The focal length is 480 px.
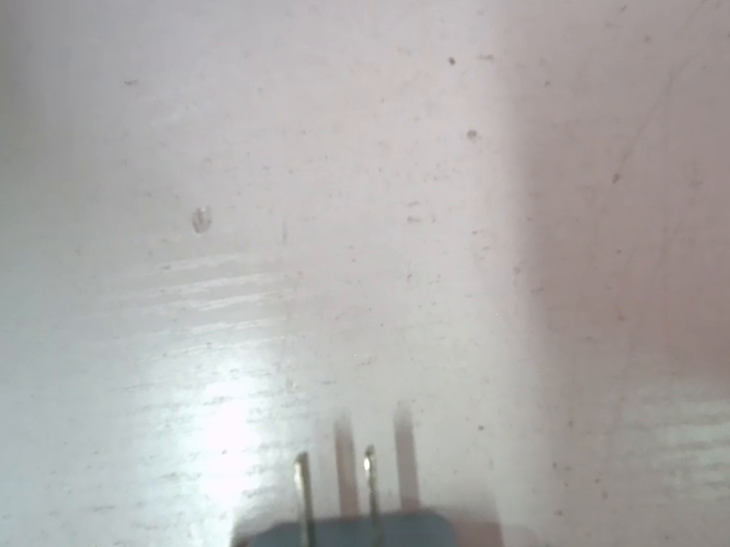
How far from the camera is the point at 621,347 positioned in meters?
0.096

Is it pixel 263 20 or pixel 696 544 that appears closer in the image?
pixel 696 544

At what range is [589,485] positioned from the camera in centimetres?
9.3

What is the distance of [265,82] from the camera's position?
11.1 centimetres

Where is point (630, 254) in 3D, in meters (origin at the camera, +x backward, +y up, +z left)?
(-0.099, 0.004, -0.057)

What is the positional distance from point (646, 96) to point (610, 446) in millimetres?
71

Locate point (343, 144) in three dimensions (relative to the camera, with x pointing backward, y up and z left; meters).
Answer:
(-0.108, 0.026, 0.004)

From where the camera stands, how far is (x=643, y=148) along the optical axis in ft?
0.332

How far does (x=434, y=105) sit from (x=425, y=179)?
0.051ft

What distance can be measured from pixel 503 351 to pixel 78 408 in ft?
0.300

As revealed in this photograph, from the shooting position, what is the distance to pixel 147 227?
0.358ft

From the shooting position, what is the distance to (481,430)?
0.097m

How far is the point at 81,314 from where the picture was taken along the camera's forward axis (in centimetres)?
10.8

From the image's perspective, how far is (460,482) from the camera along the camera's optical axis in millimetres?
96

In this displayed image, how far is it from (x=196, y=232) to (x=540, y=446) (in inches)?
3.35

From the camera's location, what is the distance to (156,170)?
11.1 centimetres

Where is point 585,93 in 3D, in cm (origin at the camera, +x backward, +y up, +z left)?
(-10.4, 3.7, -4.9)

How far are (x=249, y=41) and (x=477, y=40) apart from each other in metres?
0.051

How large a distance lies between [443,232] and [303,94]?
42mm

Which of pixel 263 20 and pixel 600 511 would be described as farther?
pixel 263 20
